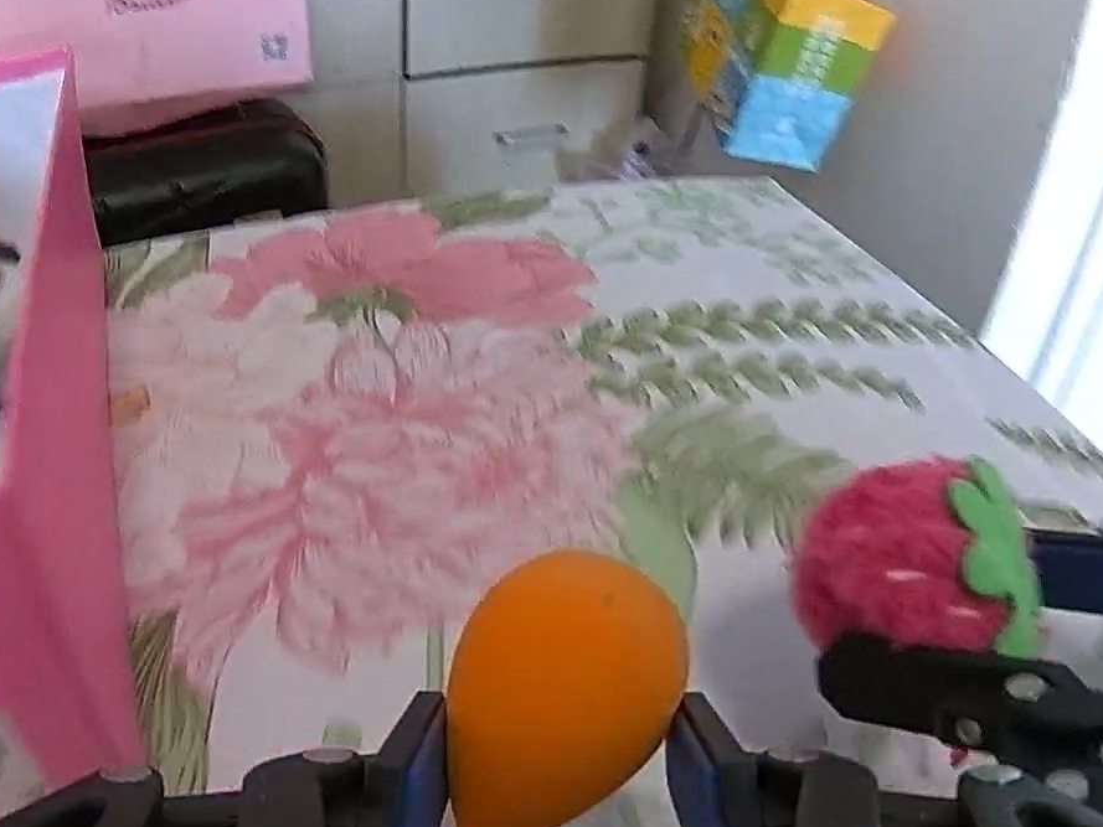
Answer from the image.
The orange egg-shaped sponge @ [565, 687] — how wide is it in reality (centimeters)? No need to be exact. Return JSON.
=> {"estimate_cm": 4}
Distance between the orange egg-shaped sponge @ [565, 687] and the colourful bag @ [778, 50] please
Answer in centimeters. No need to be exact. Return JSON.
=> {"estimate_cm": 77}
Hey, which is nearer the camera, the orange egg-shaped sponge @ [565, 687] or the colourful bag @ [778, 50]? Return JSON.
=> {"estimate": "orange egg-shaped sponge"}
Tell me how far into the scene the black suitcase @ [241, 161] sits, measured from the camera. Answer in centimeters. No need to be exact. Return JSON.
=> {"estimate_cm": 80}
